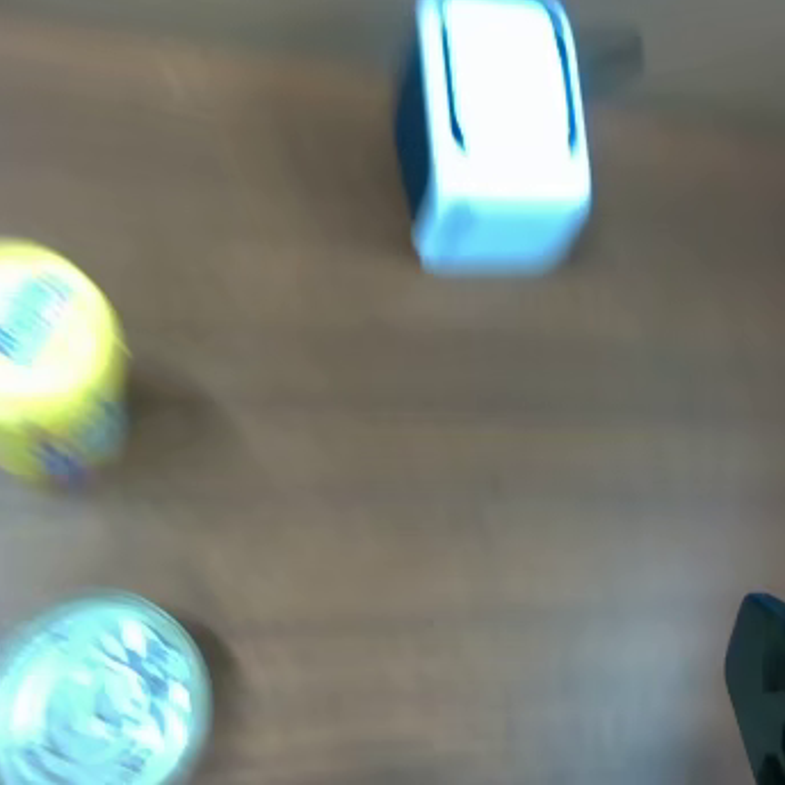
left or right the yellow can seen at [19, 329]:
left
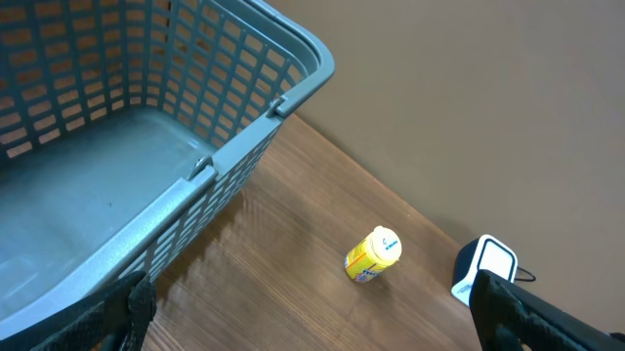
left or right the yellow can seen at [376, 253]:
right
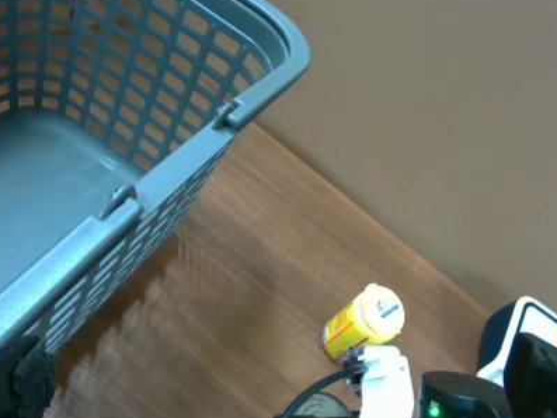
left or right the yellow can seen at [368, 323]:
right
